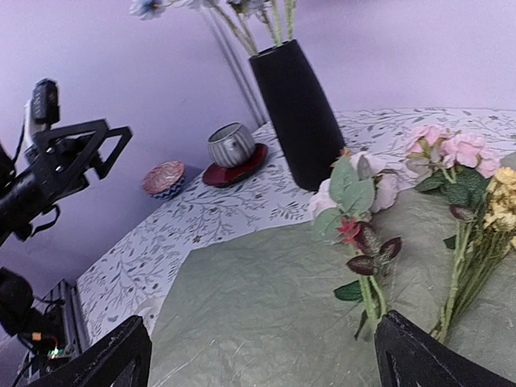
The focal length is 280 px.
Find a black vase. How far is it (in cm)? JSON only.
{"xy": [301, 116], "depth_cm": 34.7}
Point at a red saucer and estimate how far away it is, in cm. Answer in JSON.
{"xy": [218, 176], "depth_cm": 59.1}
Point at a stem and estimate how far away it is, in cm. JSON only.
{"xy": [372, 278], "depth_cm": 21.2}
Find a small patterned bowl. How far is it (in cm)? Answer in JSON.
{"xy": [164, 183], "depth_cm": 63.4}
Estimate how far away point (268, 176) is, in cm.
51.8
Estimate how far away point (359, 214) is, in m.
0.260
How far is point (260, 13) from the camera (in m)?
0.342
